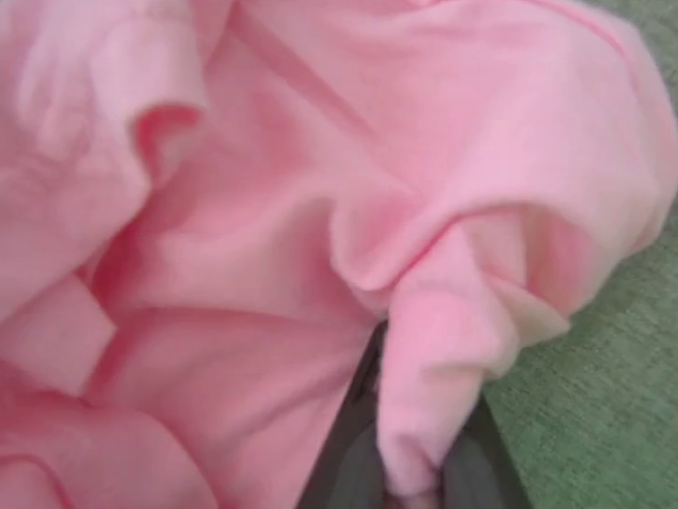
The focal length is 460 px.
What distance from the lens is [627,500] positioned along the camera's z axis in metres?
0.09

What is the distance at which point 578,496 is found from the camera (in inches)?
3.56

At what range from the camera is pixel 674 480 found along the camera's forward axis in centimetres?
8.5

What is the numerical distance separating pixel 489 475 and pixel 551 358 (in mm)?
44

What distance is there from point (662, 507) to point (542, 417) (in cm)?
3.2

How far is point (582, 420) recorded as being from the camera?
91mm

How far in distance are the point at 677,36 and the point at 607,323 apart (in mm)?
67

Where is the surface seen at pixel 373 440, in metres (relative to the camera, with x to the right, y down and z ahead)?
(0.005, 0.029, 0.070)

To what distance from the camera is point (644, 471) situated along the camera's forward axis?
8.7cm

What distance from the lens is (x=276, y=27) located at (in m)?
0.11

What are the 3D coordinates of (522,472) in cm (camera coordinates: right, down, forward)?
(4.0, 4.8, 9.4)

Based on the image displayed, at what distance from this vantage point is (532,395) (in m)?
0.10

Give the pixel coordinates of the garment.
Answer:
(241, 220)

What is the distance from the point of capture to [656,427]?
0.09 m

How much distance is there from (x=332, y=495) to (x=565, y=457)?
2.35 inches
